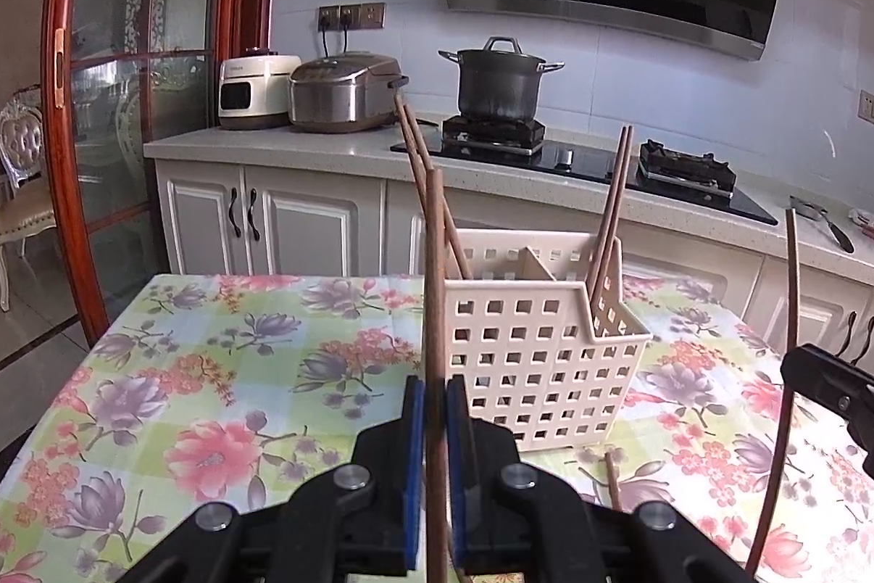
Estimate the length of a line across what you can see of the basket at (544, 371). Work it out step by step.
Actual size ≈ 16.0 cm
Opposite edges: (545, 448), (551, 232)
Size in pixels = √((551 − 545)² + (448 − 232)²) = 216 px
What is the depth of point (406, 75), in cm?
133.0
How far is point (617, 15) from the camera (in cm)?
97.0
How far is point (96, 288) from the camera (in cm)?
108.2
